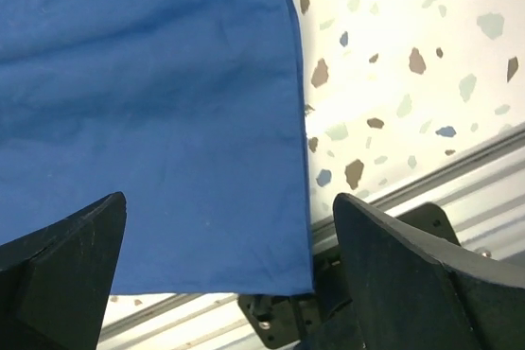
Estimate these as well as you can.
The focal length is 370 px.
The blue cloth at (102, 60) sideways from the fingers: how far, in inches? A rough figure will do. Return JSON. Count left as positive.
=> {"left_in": 4}
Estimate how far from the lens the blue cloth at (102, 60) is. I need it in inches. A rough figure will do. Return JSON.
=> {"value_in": 12}
